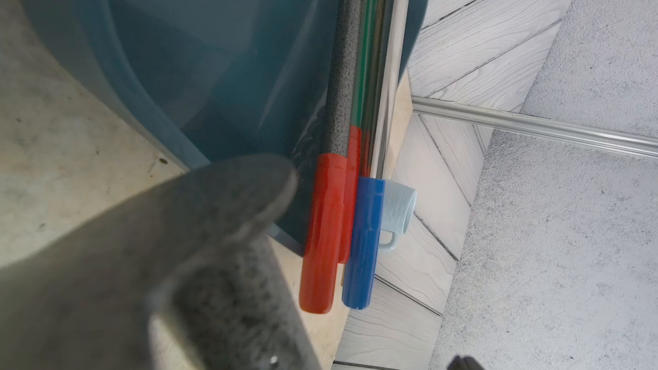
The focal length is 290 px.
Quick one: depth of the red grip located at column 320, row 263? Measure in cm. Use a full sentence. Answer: Relative to the camera, the red grip located at column 320, row 263 sits at a depth of 20.1 centimeters.
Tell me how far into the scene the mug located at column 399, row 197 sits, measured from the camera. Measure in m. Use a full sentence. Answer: The distance from the camera to the mug located at column 399, row 197 is 0.544 meters.
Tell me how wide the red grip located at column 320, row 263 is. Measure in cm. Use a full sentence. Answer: From the image, the width of the red grip located at column 320, row 263 is estimated at 2.3 centimeters.
